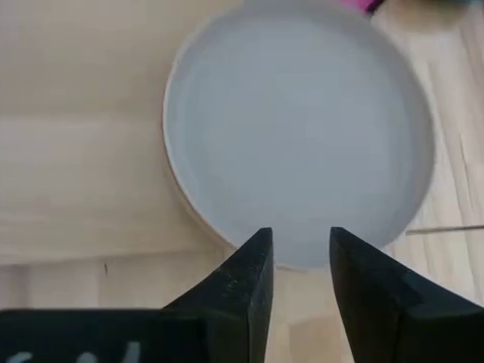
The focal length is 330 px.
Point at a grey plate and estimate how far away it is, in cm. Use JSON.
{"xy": [296, 131], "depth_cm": 23.1}
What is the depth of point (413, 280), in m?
0.070
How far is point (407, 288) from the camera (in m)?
0.066
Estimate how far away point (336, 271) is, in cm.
9.7
